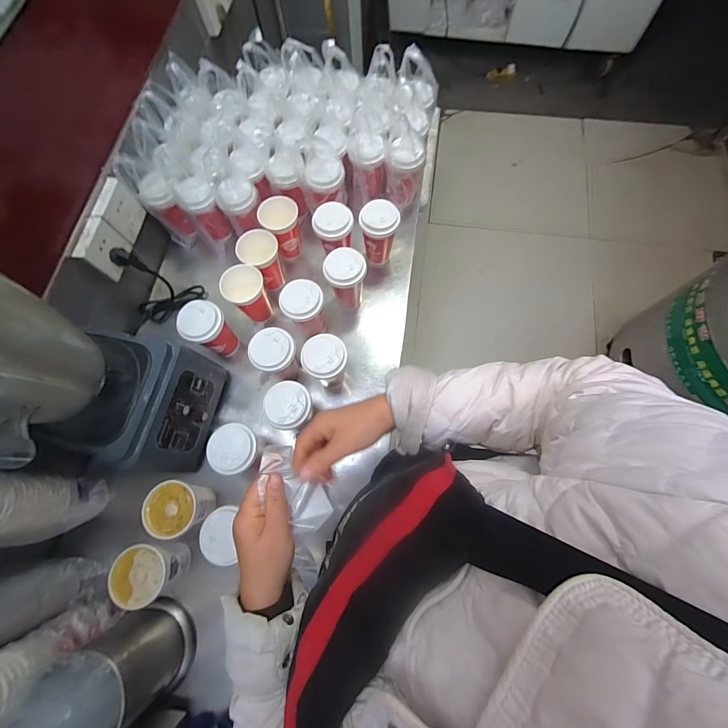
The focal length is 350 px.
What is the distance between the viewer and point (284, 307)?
654 millimetres

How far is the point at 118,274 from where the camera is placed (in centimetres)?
70.9

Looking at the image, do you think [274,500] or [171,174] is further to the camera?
[171,174]

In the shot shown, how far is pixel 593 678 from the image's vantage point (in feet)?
0.36

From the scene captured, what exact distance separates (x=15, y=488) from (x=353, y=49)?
2.25 meters

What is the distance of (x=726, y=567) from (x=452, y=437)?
24.5cm

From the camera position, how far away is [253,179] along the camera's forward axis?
2.465 ft

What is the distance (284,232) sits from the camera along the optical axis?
0.74 metres

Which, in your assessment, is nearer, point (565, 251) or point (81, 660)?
point (81, 660)

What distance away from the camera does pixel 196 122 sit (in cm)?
77.1

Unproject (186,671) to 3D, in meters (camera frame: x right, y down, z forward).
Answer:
(-0.305, 0.527, 0.601)

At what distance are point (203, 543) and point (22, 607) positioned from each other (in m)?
0.29

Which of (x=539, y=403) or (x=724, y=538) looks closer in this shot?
(x=724, y=538)

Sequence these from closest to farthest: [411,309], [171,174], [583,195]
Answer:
[171,174]
[411,309]
[583,195]

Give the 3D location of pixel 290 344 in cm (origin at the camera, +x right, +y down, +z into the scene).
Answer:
(-13.1, -3.6, 62.9)

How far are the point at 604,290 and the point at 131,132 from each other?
199.0 cm

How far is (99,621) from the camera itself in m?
0.59

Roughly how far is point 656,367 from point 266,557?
1.40 m

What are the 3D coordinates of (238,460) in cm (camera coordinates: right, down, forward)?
(-20.5, 15.6, 57.0)

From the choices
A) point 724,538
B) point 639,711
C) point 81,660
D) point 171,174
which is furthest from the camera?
point 171,174

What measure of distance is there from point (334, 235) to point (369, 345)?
0.24 metres

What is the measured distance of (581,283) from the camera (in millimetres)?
1762

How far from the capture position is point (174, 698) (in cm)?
57.4
